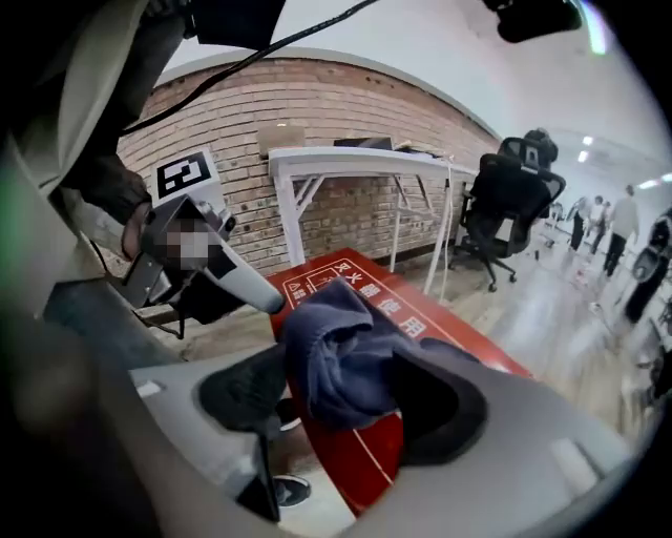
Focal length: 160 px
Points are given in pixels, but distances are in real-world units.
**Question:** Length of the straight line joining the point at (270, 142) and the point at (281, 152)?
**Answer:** 0.428 m

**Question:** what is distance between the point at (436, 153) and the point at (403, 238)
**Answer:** 0.797 m

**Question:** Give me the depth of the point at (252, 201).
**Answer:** 0.774 m

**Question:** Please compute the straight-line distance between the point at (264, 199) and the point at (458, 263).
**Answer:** 1.670 m

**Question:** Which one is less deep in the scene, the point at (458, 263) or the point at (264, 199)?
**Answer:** the point at (264, 199)

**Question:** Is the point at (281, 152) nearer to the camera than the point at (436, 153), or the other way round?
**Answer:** the point at (281, 152)

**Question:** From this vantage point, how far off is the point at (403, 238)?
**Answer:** 1.313 m

